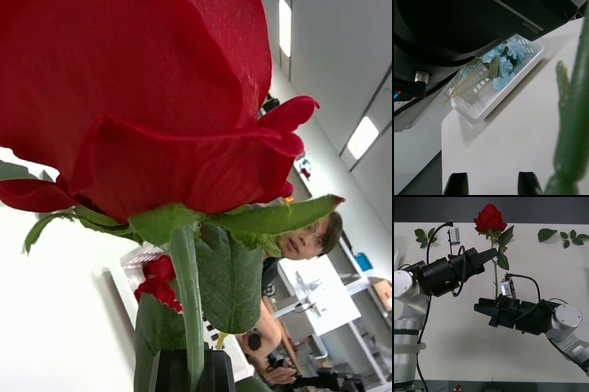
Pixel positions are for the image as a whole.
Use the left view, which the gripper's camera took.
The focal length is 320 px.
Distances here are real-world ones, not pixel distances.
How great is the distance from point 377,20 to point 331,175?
9.553 feet

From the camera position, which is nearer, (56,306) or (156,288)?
(56,306)

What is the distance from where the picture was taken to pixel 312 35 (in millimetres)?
4307

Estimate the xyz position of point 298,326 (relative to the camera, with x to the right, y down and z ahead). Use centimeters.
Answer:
(99.8, 127.2, 309.7)

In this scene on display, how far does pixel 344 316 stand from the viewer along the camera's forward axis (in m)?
2.72

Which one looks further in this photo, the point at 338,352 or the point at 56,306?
the point at 338,352

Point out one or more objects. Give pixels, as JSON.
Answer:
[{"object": "bloom", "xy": [139, 78]}]

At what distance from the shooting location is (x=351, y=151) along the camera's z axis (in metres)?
5.02

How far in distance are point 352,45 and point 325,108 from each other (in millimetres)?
1644

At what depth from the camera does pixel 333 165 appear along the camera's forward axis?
5570mm

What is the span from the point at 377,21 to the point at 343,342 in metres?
4.00

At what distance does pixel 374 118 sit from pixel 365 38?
3.374 ft

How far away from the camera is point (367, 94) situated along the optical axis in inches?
149.94

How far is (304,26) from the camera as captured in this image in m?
4.37

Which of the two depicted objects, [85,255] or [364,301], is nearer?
[85,255]

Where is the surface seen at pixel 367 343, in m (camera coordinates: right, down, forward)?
(2.482, 2.144, 4.593)

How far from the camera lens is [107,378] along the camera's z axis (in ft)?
1.52

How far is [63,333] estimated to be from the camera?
43.0 cm
